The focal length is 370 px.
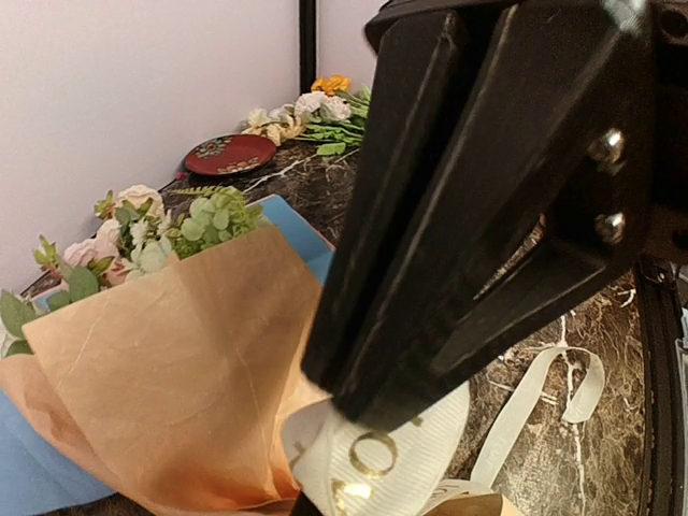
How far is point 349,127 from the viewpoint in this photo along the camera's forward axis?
64.6 cm

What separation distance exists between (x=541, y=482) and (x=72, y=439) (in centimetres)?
34.7

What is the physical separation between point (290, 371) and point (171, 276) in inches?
3.69

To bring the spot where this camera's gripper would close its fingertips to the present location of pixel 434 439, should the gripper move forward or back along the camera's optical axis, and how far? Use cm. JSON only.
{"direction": "back", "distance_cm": 2.6}

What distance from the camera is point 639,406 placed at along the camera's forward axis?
0.854 feet

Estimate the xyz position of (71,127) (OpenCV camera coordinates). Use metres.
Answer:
(-0.363, -0.182, 0.397)

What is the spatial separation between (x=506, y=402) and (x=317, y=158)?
1.564 feet

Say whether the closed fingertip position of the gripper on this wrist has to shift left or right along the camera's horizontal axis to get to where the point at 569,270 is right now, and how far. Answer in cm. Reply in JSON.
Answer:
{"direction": "right", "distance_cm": 4.5}

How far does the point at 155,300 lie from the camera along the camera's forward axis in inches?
5.21

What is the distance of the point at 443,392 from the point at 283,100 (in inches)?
33.58

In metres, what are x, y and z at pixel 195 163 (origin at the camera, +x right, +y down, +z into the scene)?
(-0.234, -0.160, 0.575)

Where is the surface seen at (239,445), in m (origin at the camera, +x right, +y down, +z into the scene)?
(-0.045, 0.088, 0.156)

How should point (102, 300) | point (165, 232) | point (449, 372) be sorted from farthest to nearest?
point (165, 232)
point (102, 300)
point (449, 372)

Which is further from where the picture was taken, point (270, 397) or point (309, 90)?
point (309, 90)

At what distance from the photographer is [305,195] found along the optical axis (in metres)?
0.525

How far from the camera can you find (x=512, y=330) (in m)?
0.062

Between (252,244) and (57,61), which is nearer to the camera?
(252,244)

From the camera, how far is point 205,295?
0.158m

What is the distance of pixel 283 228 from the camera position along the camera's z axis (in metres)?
0.448

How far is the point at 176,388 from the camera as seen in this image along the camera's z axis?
13.8 cm

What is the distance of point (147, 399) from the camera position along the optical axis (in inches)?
5.15

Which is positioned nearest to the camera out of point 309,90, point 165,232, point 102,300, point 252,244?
point 102,300

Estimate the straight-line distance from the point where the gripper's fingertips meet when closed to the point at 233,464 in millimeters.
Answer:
93

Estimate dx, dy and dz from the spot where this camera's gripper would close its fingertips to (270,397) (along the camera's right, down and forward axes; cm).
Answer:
(-3.5, 1.5, 8.2)

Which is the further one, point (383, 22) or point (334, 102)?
point (334, 102)

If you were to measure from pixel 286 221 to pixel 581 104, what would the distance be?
430 mm

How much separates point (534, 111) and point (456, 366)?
4.4cm
